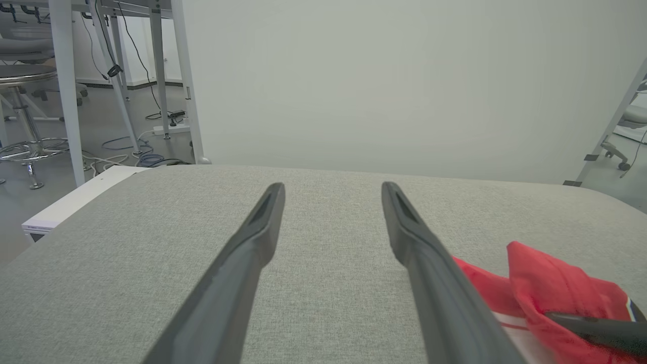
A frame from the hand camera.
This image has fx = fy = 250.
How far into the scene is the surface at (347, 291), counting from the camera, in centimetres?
Around 25.8 cm.
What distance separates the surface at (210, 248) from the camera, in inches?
Around 11.6 in.
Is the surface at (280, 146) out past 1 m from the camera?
Nope.
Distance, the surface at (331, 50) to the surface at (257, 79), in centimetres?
Around 21.0 cm.
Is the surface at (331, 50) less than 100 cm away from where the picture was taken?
Yep.
